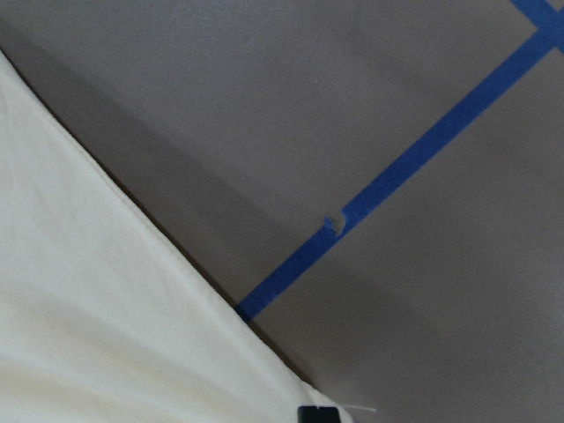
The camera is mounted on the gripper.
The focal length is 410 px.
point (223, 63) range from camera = 197mm
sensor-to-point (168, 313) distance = 196mm
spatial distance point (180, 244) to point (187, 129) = 57mm
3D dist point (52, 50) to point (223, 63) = 92mm
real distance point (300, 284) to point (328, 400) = 57mm
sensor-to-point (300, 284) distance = 195mm
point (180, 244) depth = 204mm
